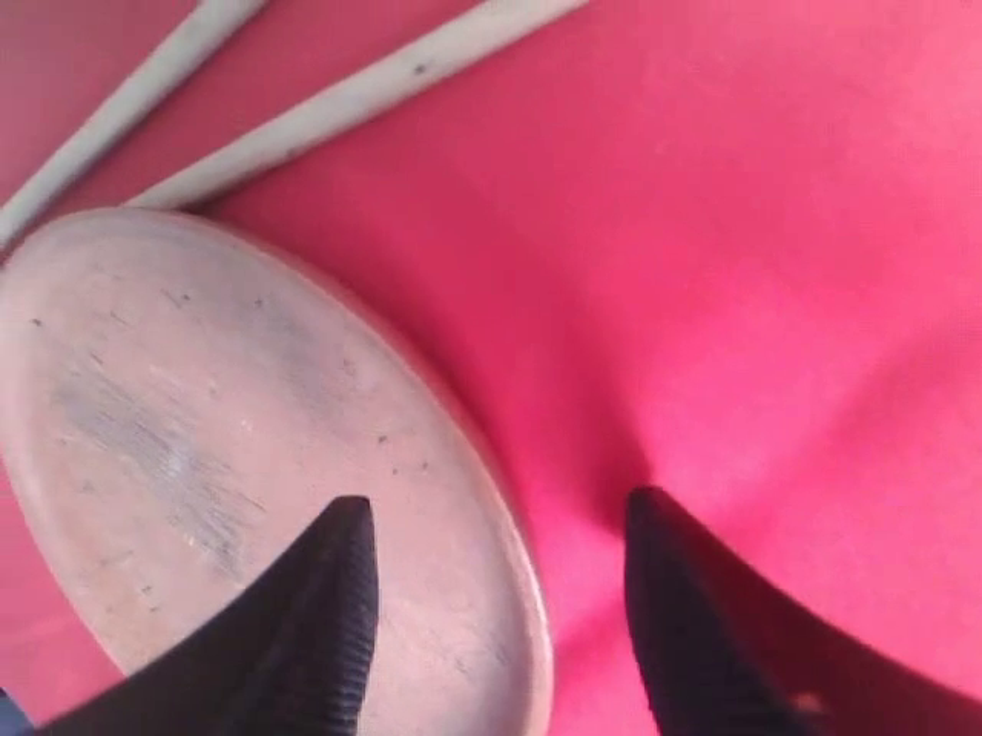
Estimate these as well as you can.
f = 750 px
L/R of the cloth at (767, 230) w.r.t. gripper: right
the chopsticks at (355, 100) horizontal offset from tool tip: left: 23 mm
the plate at (201, 430) sideways distance from gripper: left: 62 mm
the plate at (201, 430) distance from lens: 163 mm
